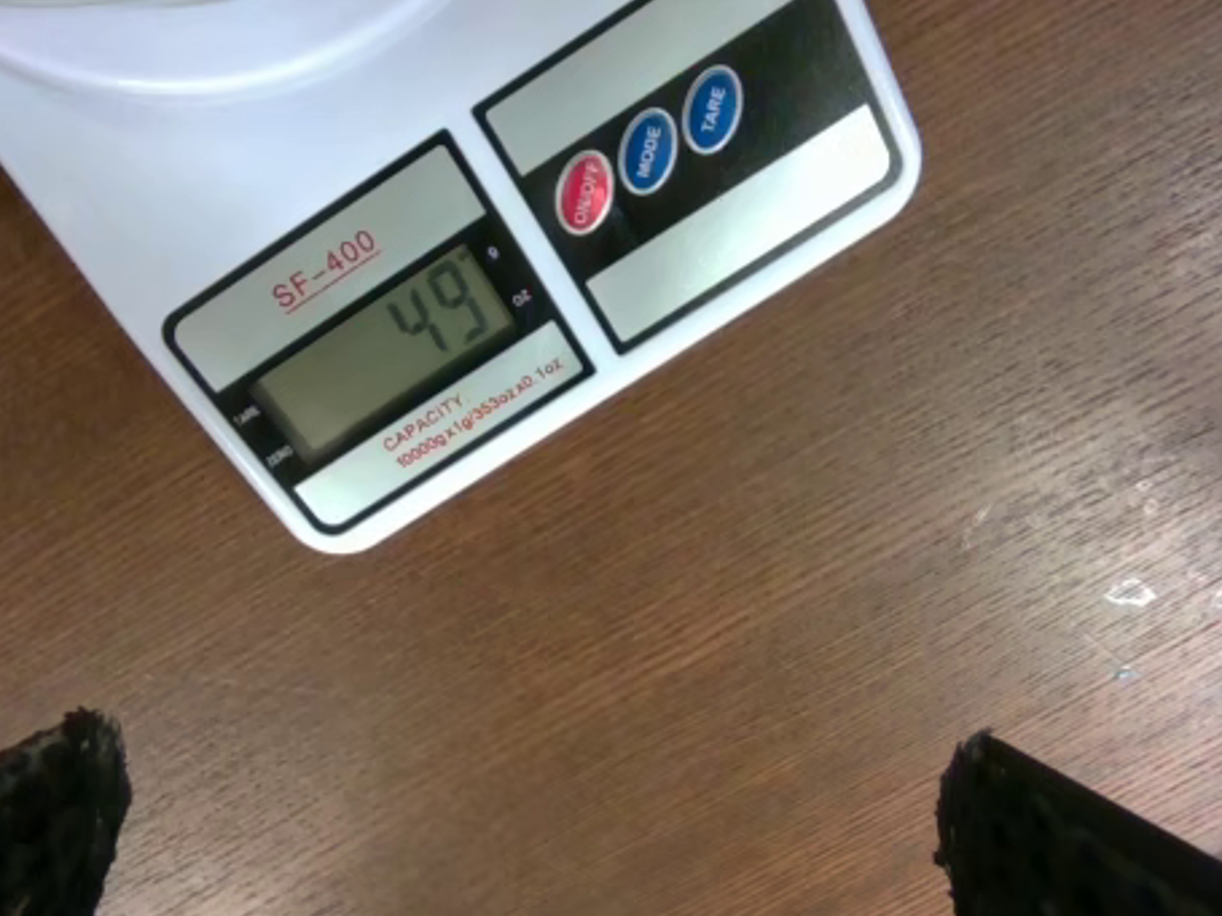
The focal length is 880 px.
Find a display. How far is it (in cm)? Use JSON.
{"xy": [436, 318], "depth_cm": 17.5}
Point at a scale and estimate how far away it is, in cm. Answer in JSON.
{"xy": [414, 200], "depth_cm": 16.7}
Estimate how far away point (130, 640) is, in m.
0.209
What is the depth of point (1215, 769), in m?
0.232
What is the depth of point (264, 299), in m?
0.170
